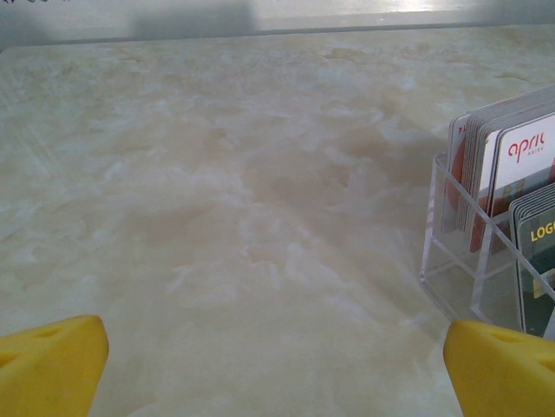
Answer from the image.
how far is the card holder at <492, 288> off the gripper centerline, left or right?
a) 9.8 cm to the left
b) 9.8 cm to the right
b)
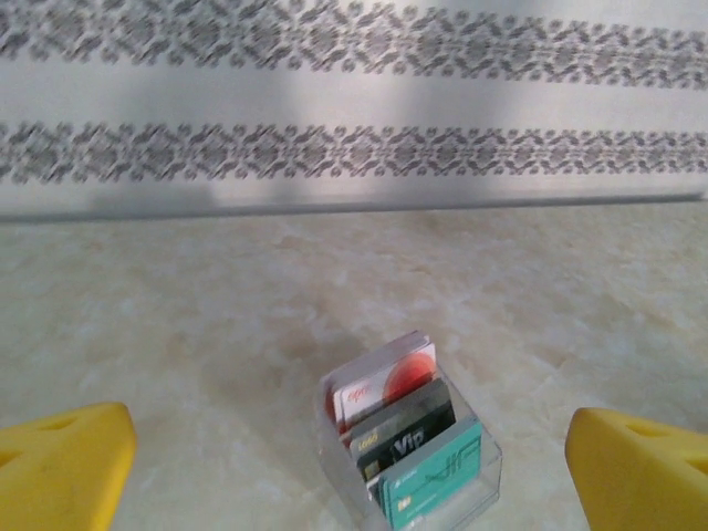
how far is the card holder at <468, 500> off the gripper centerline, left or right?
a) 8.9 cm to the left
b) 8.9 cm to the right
b)
